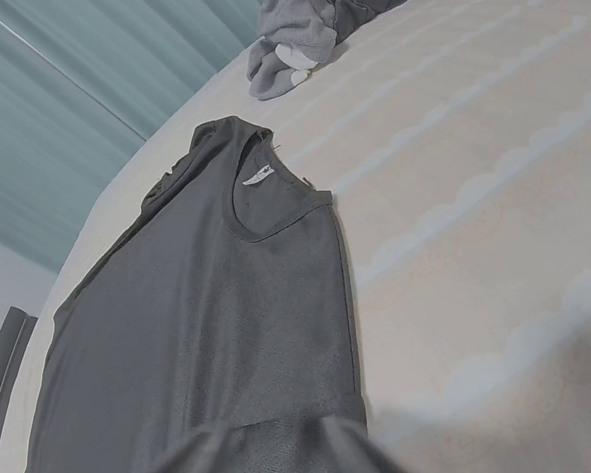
- the surface at (287, 421) camera range: 9 cm
- camera depth of the surface at (206, 50): 134 cm
- depth order the surface at (373, 427) vs the surface at (192, 272) - farther: the surface at (192, 272)
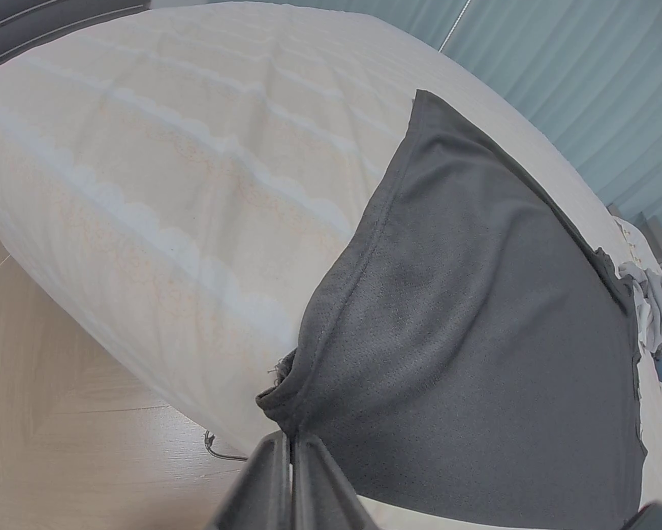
- the surface at (420, 219) camera range: 18 cm
- camera depth of the surface at (512, 373): 15 cm
- depth order the surface at (122, 292) vs the surface at (474, 395) - farther: the surface at (474, 395)
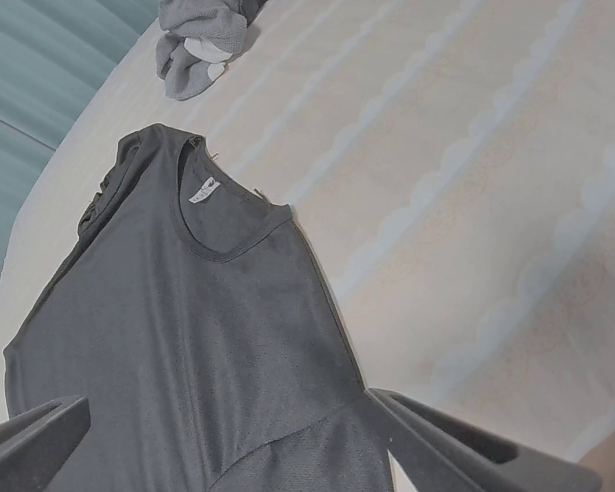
- the surface at (330, 297) camera range: 18 cm
- camera depth of the surface at (107, 56): 110 cm
- depth order the surface at (64, 232) vs the surface at (39, 361) - farther: the surface at (64, 232)
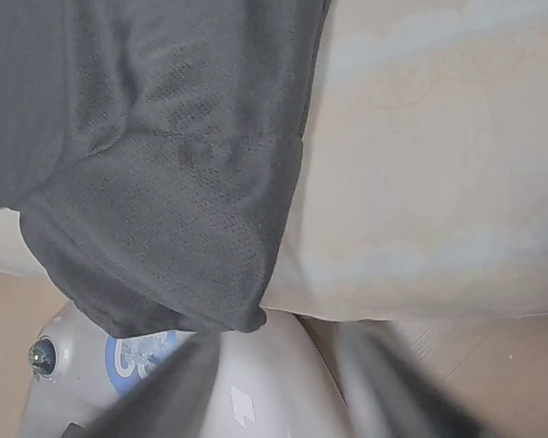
- the surface at (470, 264) camera range: 11 cm
- camera depth of the surface at (174, 285): 13 cm
- depth order the surface at (101, 160) vs the surface at (317, 273) - farther: the surface at (101, 160)
